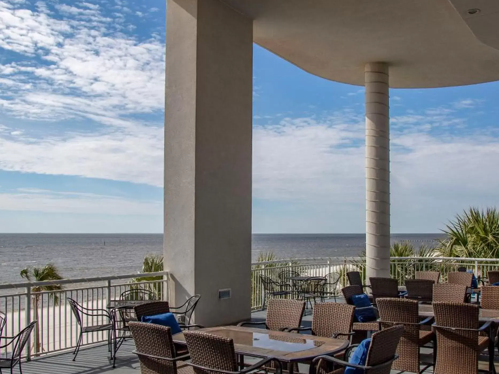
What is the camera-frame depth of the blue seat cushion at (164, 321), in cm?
467.2
